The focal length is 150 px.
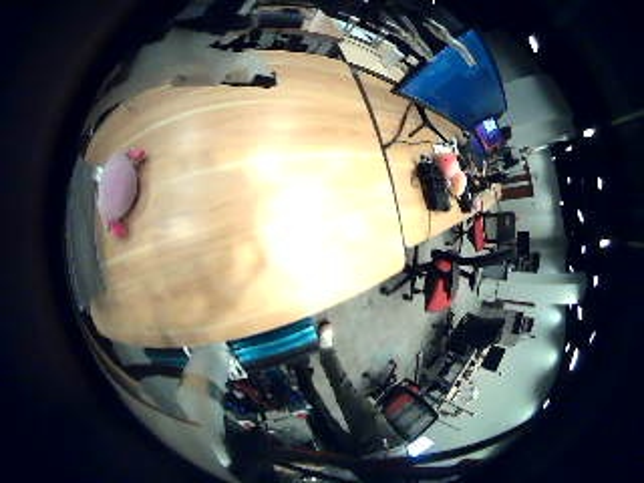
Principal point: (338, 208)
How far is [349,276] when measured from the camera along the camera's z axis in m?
0.321

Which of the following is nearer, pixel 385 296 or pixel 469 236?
pixel 385 296

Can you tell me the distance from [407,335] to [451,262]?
4.181 ft

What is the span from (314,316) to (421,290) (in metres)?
0.940

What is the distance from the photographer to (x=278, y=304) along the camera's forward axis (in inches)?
10.01

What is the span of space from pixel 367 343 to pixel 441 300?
2.574 feet

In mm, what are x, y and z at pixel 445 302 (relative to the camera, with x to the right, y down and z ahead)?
(850, 647, 893)

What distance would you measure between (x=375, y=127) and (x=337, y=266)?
1.570 ft

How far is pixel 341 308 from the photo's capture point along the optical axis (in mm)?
1057

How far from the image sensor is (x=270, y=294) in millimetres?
251

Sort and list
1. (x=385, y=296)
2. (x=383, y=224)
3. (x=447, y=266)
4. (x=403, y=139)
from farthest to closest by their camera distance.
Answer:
(x=385, y=296) > (x=447, y=266) > (x=403, y=139) > (x=383, y=224)

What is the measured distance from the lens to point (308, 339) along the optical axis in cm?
32.8

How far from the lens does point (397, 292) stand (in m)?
1.322

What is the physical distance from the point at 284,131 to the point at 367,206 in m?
0.252

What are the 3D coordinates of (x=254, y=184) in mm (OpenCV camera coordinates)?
(-149, -64, 256)

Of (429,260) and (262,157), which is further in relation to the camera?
(429,260)

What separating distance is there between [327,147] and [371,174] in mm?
130

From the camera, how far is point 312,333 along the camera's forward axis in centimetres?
33.4

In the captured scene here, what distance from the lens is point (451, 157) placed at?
0.521 m

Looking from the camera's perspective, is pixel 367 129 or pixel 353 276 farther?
pixel 367 129

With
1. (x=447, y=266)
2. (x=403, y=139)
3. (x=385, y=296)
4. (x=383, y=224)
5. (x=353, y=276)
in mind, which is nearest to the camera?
(x=353, y=276)

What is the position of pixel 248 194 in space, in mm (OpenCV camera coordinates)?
(-157, -44, 250)

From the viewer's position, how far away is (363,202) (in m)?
0.354
